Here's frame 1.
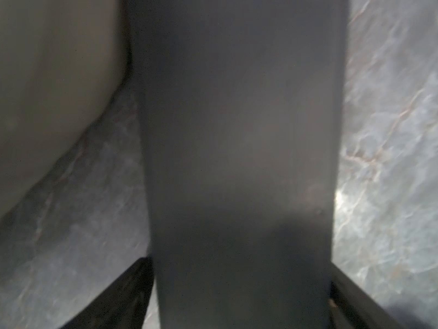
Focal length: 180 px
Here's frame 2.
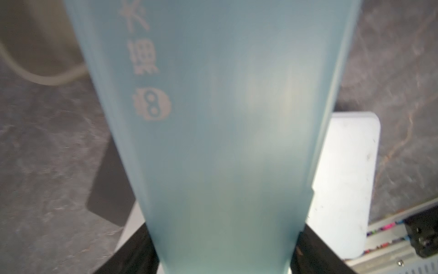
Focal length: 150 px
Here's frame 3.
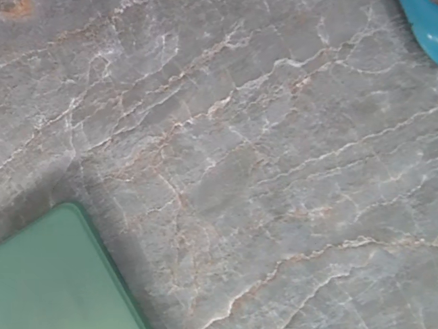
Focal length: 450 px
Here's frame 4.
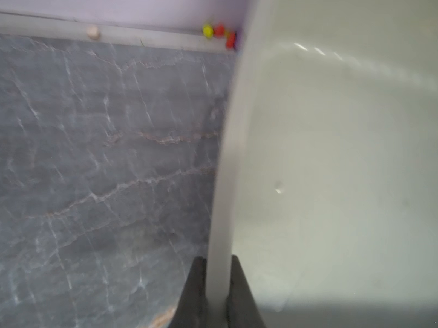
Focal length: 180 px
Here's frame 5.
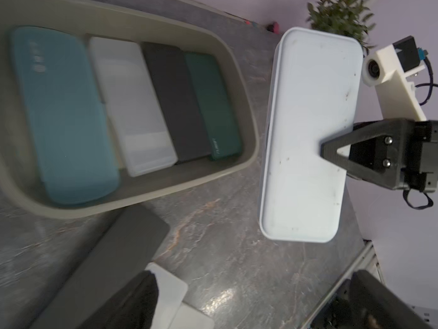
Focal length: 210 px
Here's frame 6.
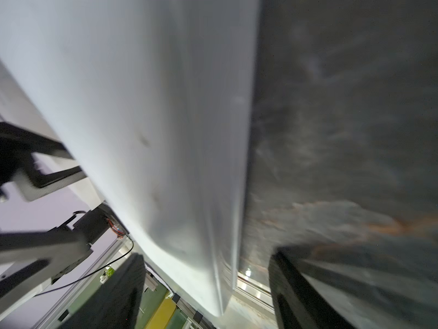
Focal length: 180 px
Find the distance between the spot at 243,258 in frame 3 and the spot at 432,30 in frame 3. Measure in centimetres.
12.4 centimetres

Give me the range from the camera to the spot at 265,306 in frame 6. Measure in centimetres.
16.1 centimetres

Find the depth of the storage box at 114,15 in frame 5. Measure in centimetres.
32.4 centimetres

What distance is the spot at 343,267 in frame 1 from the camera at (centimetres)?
9.4 centimetres

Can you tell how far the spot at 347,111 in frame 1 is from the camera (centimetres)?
8.0 centimetres

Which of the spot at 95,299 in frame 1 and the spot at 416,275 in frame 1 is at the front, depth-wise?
the spot at 95,299 in frame 1

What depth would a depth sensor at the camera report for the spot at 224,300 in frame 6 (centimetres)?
13.8 centimetres

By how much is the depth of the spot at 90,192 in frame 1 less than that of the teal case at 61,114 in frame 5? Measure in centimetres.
20.2 centimetres

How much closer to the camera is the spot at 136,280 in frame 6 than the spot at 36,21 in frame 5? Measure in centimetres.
21.6 centimetres

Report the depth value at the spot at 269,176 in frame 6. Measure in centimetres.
6.8 centimetres

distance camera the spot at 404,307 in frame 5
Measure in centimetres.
6.6 centimetres

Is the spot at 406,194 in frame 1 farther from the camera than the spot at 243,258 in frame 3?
nope

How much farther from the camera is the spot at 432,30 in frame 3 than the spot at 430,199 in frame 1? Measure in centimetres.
15.0 centimetres

